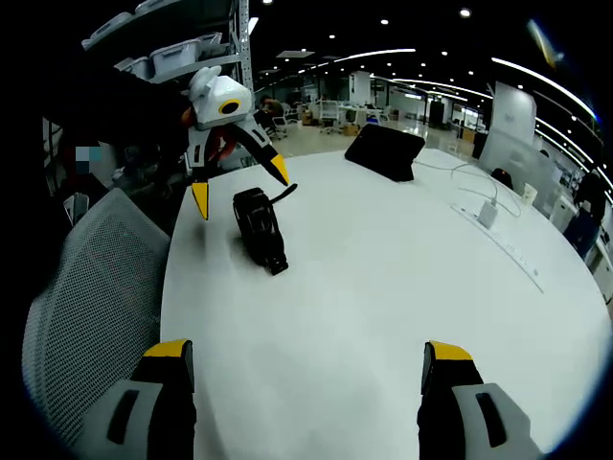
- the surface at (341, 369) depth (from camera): 0.16 metres
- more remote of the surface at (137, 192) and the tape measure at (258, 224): The surface at (137, 192)
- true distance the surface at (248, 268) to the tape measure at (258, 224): 0.06 metres
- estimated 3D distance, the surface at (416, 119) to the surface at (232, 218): 6.05 metres
